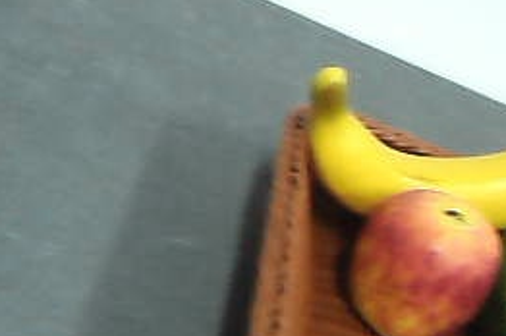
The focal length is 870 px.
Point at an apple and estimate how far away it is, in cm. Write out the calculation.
Position in the image: (425, 255)
Opposite edges: (358, 236), (484, 299)
Size in pixels = sqrt((484 - 358)^2 + (299 - 236)^2) = 141 px
Physical size: about 6.6 cm
Distance from the camera = focal length * physical size / size in pixels = 870 * 6.6 / 141 = 40.7 cm
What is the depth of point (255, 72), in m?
0.637
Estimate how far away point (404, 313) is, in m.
0.410
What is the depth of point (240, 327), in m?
0.413
